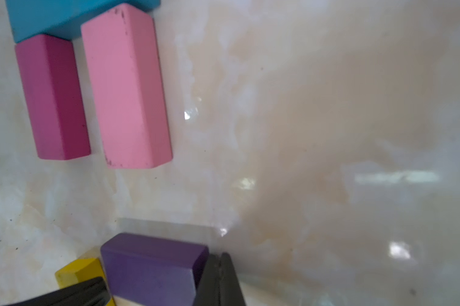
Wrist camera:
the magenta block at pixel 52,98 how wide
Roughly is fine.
Width-wise, the magenta block at pixel 52,98 comes in at 3 cm.
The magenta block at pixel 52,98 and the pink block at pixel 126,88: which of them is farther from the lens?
Between the pink block at pixel 126,88 and the magenta block at pixel 52,98, the one that lies farther from the camera is the magenta block.
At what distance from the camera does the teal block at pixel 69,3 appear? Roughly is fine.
The depth of the teal block at pixel 69,3 is 9 cm.
